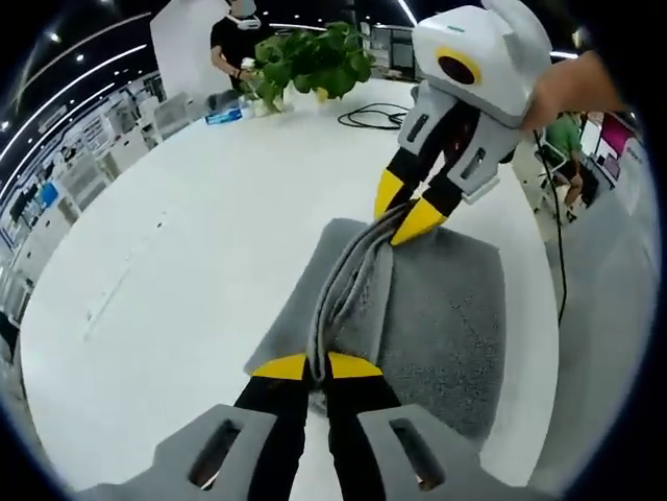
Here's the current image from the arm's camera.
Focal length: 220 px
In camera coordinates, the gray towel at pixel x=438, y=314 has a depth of 13.9 centimetres.
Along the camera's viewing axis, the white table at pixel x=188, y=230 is 27.0 centimetres out.
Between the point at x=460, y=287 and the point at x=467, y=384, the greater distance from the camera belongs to the point at x=460, y=287.
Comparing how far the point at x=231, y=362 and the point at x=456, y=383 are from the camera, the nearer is the point at x=456, y=383.
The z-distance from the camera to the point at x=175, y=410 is 12.5 centimetres.
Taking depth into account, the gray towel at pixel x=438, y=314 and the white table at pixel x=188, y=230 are 31.6 centimetres apart.
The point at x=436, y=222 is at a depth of 14.5 centimetres.
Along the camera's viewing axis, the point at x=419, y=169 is 15.5 centimetres out.
